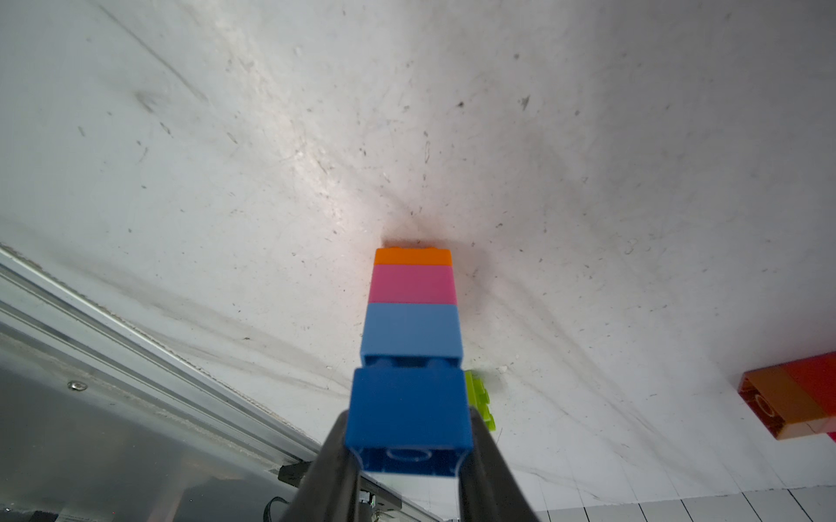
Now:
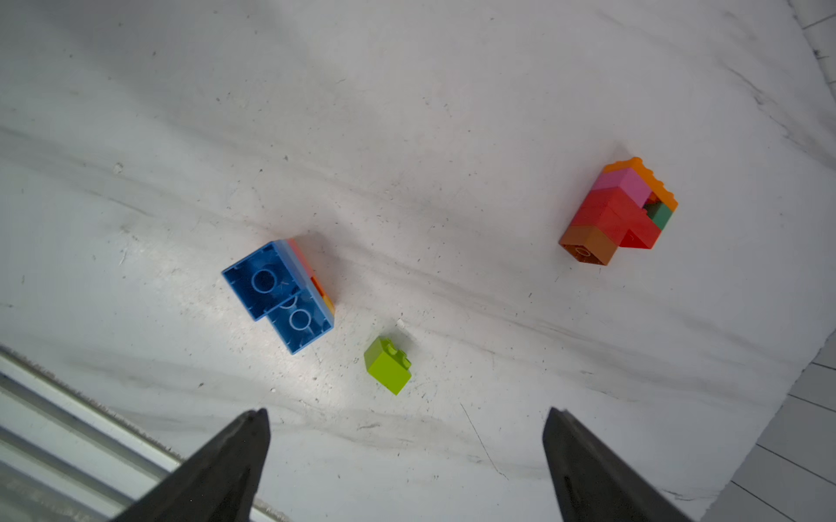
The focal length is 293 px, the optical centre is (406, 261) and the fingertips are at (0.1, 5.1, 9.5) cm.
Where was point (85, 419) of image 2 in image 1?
[95, 317]
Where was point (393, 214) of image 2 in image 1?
[607, 274]
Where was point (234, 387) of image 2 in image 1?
[286, 352]
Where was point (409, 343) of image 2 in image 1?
[496, 384]
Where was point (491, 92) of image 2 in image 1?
out of view
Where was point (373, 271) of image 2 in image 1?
[517, 319]
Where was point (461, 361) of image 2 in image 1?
[534, 409]
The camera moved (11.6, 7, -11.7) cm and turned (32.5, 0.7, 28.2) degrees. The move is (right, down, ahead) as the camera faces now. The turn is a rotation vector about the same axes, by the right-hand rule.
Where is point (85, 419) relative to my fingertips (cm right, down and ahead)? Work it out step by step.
In image 1: (95, 317)
Lens distortion: small
With the camera's turn undone = (95, 317) rotated by (-32.5, -0.7, -28.2) degrees = (46, 817)
Parallax in y = 817 - 419 = 398 px
Pixels from centre = 817 - 261 = 556 px
Depth = (focal length * move down - pixels from centre * move ahead) / parallax = (293 * 7 - 556 * (-11.7)) / 398 = (2051 - (-6505.2)) / 398 = 8556.2 / 398 = 21.5 cm
Right of the camera: about -23.7 cm
Down from the camera: about 10.9 cm
Offset = (right, down, depth) - fingertips = (-23.7, 10.9, 21.5) - (0.1, 5.1, 9.5) = (-23.8, 5.8, 12.0) cm
Between the fingers? no
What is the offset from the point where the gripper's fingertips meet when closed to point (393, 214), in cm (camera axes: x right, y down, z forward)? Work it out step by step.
In image 1: (607, 274)
Lens distortion: small
With the camera's turn undone = (607, 274) rotated by (-32.5, -0.7, -28.2) degrees = (644, 339)
Parallax in x = 644 - 393 = 251 px
Pixels from centre = 644 - 406 = 238 px
Depth = (focal length * move right - pixels from centre * move ahead) / parallax = (293 * 11.6 - 238 * (-11.7)) / 251 = (3398.8 - (-2784.6)) / 251 = 6183.4 / 251 = 24.6 cm
Right of the camera: about -1.1 cm
Down from the camera: about -3.7 cm
Offset = (right, down, depth) - fingertips = (-1.1, -3.7, 24.6) - (0.1, 5.1, 9.5) = (-1.2, -8.8, 15.1) cm
Between the fingers? no
